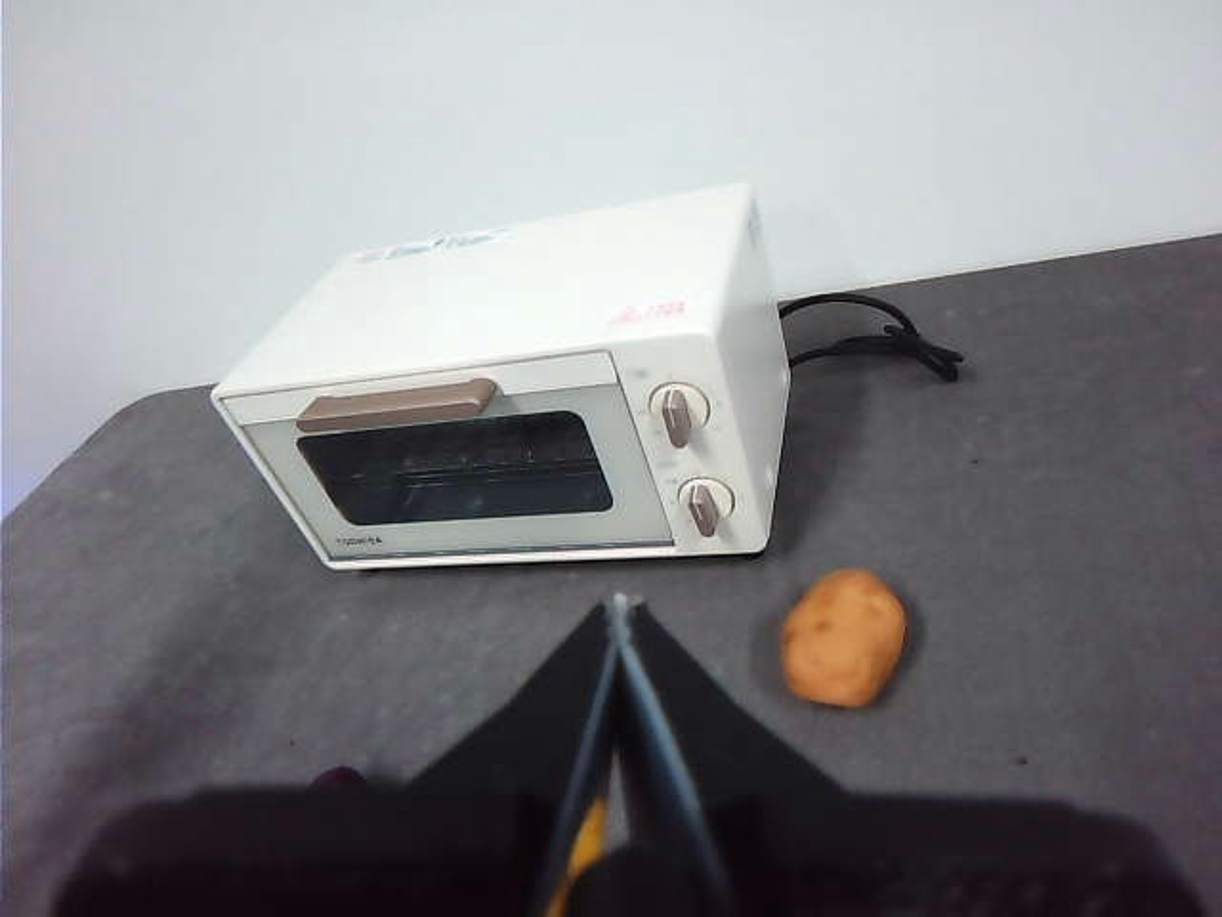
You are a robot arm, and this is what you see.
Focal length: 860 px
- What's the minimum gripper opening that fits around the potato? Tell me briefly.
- Looks like 0.070 metres.
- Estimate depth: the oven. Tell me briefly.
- Somewhere near 0.534 metres.
